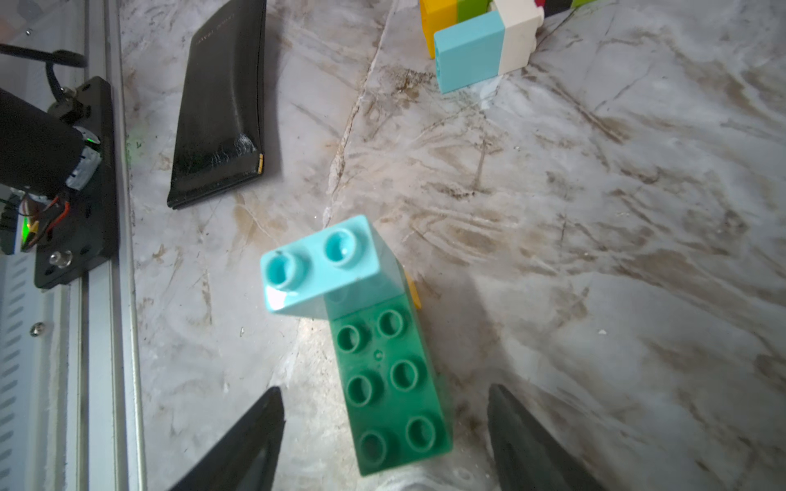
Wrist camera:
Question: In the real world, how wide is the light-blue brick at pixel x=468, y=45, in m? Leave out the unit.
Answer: 0.041

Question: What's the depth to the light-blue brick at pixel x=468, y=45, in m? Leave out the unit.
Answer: 0.161

